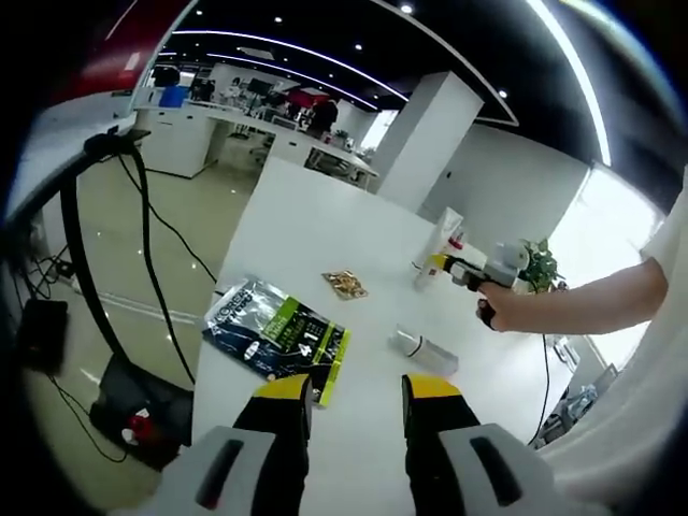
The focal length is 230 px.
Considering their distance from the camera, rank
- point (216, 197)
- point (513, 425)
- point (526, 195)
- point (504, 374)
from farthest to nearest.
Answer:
1. point (526, 195)
2. point (216, 197)
3. point (504, 374)
4. point (513, 425)

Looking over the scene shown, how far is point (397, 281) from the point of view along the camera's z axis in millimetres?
477

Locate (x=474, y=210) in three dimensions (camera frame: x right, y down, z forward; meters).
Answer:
(1.737, -0.898, 2.866)

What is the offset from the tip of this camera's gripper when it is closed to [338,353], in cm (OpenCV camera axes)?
(-1.6, 4.5, 13.3)

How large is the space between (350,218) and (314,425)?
56.6 cm

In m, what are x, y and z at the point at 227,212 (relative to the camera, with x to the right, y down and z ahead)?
(-1.122, -0.532, 1.739)

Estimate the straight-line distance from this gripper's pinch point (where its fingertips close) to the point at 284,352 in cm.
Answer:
12.6

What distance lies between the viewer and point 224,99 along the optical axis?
10.841ft

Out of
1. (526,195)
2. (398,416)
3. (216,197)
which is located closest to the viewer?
(398,416)

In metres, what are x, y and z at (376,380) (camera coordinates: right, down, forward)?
(0.027, 0.129, 0.251)

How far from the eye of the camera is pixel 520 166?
2243 mm

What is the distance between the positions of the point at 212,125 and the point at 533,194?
3879mm

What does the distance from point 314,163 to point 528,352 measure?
133.33 inches

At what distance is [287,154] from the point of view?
1.987m

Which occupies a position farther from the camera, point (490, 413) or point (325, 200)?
point (325, 200)

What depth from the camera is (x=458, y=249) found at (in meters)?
0.493

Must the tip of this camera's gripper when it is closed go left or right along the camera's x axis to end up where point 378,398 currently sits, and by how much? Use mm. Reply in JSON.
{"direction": "right", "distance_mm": 31}

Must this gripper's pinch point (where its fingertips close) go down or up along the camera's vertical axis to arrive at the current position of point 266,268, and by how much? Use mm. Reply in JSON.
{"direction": "up", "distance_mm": 57}

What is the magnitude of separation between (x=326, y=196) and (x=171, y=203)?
167.1cm

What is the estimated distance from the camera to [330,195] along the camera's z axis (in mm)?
760

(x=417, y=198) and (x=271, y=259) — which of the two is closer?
(x=271, y=259)

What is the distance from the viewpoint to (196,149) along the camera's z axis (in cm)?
169.3

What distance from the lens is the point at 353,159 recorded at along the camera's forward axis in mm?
2567

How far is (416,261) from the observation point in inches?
19.92

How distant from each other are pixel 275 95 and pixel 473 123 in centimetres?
420.4

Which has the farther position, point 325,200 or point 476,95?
point 476,95

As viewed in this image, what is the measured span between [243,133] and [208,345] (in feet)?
18.561
